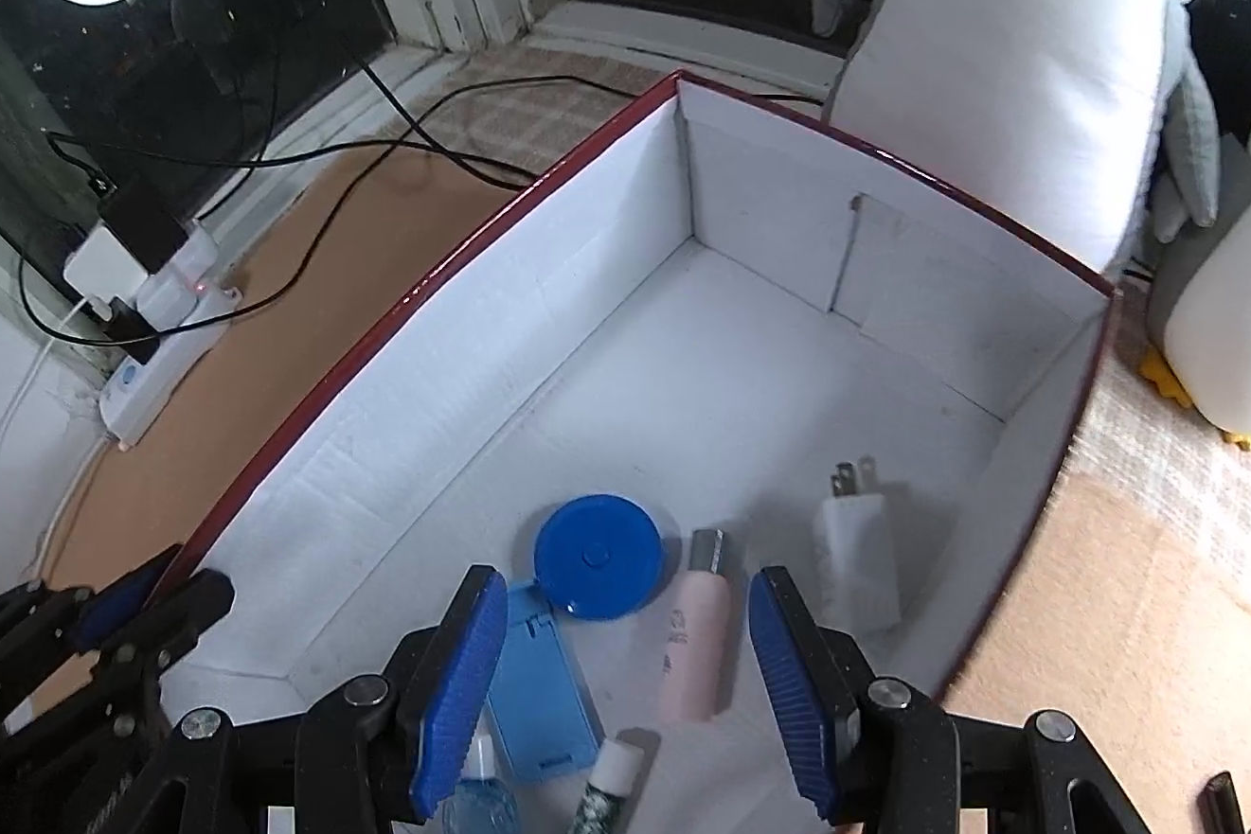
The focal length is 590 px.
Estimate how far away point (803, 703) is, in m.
0.076
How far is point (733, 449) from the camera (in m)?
0.241
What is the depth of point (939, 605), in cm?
15.9
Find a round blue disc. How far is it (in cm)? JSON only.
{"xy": [599, 555], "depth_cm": 21.5}
